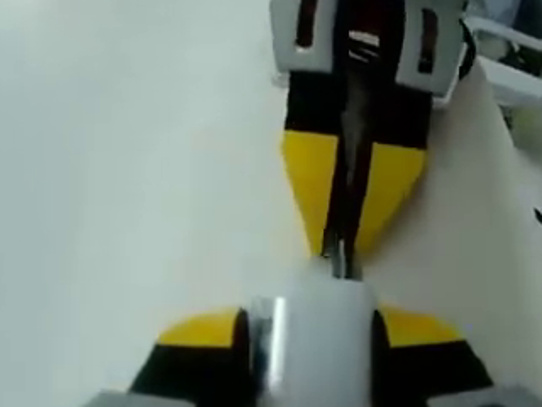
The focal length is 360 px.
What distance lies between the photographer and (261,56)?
217 millimetres

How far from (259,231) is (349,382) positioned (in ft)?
0.272

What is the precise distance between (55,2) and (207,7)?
0.162 metres

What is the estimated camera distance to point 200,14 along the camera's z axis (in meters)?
0.241

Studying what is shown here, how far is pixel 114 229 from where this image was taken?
0.153m

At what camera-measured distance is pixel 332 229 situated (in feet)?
0.471

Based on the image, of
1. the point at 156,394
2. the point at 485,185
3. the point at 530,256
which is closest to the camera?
the point at 156,394

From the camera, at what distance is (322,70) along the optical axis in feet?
0.403

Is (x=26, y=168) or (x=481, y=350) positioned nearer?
(x=481, y=350)

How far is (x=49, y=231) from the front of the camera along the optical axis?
0.149 m

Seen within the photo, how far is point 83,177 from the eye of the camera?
166 millimetres

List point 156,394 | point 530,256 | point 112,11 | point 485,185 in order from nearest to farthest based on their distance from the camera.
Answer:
point 156,394 → point 530,256 → point 485,185 → point 112,11

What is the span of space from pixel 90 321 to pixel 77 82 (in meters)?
0.152

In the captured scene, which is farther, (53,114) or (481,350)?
(53,114)

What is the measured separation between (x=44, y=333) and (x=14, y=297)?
24 millimetres

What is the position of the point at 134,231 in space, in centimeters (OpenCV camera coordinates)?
(-6.2, 1.4, 15.3)

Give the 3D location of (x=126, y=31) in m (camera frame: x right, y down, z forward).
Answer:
(-0.111, -0.122, 0.227)

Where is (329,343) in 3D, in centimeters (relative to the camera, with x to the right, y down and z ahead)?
(1.5, 4.0, 9.5)

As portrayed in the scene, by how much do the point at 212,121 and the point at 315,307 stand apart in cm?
12.1

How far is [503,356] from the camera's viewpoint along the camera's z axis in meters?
0.126

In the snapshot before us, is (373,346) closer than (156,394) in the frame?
No

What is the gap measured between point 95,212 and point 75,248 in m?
0.020

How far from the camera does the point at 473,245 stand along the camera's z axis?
15.5cm
